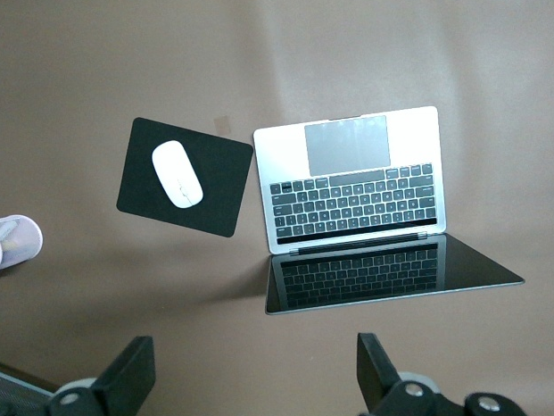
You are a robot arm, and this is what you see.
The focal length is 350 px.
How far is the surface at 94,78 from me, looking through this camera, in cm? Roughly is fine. 57 cm.
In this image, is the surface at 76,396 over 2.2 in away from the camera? Yes.
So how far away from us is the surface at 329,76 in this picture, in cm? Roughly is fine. 56 cm.
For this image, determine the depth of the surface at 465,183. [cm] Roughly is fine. 58 cm.
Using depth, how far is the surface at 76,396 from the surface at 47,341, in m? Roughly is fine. 0.65 m.
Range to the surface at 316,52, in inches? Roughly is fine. 22 in.
